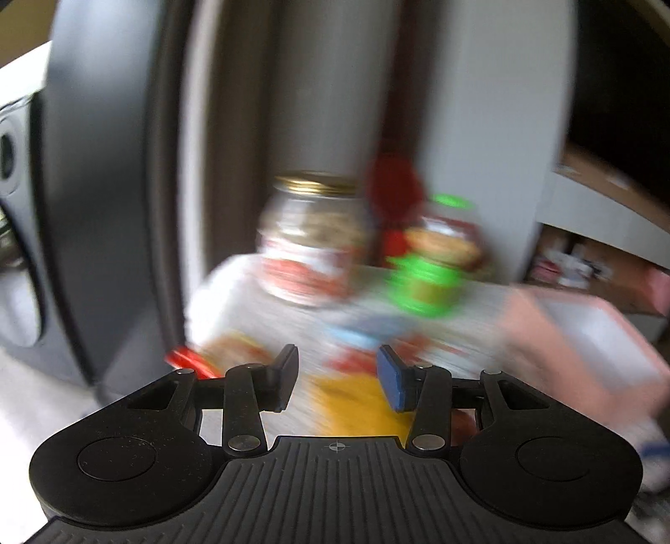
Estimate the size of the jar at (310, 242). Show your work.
Actual span ≈ 15.0 cm
Edges: (298, 304), (325, 173)
Span in the image = sqrt((325 - 298)^2 + (304 - 173)^2) = 134 px
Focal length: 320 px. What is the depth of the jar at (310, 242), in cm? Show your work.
Distance = focal length * actual span / span in the image = 320 * 15.0 / 134 = 35.8 cm
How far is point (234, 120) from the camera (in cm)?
49.6
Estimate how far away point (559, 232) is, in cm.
130.6
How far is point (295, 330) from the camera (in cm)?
31.7
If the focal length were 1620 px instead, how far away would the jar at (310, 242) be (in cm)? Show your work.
Distance = focal length * actual span / span in the image = 1620 * 15.0 / 134 = 181.3 cm
